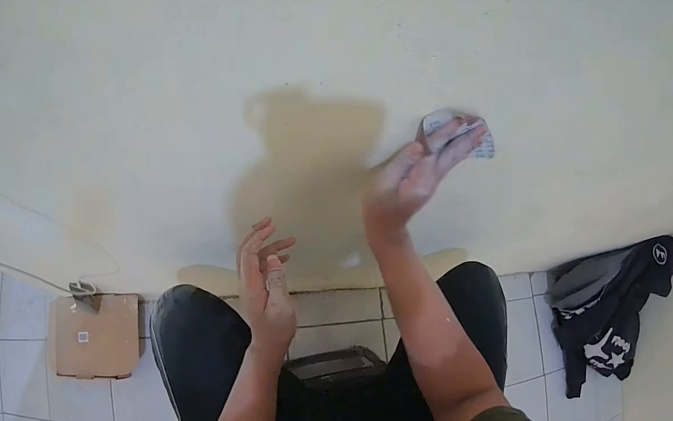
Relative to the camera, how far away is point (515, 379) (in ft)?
3.411

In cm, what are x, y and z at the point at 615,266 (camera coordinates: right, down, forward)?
(90.9, 13.4, 86.7)

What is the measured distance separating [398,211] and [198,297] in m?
0.372

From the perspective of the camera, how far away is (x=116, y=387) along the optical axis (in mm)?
819

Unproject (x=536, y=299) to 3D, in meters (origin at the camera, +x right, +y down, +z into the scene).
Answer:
(0.718, 0.287, 1.080)

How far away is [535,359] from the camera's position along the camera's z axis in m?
1.024

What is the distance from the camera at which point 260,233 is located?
0.411m

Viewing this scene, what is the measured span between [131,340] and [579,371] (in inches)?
58.98

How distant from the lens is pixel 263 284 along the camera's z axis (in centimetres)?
39.3

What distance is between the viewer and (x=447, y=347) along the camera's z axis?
0.373 metres

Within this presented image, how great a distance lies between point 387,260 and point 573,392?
1136 millimetres

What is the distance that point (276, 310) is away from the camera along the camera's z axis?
380 mm

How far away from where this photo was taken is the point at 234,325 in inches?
20.31

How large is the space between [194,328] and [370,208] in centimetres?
34.2

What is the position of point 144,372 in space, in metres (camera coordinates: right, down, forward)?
(-0.583, 0.470, 0.867)

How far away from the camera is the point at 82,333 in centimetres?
80.1

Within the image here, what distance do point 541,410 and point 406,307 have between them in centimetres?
104.4
